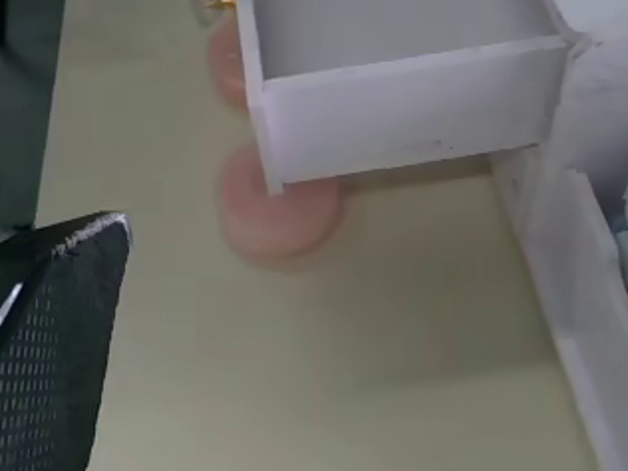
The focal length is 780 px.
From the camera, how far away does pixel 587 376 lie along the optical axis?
27.4 centimetres

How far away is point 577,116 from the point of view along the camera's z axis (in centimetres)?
24.7

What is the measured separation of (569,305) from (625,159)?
5.6cm

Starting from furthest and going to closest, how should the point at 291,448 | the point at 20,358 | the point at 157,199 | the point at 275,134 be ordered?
1. the point at 157,199
2. the point at 291,448
3. the point at 275,134
4. the point at 20,358

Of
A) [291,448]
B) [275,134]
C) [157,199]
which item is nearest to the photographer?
[275,134]

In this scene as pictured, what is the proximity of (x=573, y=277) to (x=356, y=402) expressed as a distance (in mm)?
90

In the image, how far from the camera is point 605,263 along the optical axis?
245mm

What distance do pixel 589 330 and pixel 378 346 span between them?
0.079m

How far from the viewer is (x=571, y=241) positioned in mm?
270

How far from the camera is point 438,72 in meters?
0.228

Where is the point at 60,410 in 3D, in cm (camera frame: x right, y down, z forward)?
(-2.5, 1.7, 7.8)

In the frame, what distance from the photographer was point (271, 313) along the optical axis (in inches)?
12.29

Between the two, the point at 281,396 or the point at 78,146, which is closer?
the point at 281,396

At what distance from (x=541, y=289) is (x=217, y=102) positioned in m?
0.174

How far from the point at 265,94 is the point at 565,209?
118 millimetres

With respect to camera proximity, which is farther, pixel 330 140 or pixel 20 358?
pixel 330 140

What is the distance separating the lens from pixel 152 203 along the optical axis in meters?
0.342

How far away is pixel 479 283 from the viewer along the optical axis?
31.4 centimetres

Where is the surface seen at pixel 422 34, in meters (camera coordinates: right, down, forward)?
(0.041, -0.075, 0.285)

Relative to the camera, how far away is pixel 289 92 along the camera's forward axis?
22.6 centimetres

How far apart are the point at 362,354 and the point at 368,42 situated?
11.8cm

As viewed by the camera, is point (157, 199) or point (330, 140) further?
point (157, 199)

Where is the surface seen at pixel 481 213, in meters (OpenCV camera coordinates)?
(0.072, -0.010, 0.332)
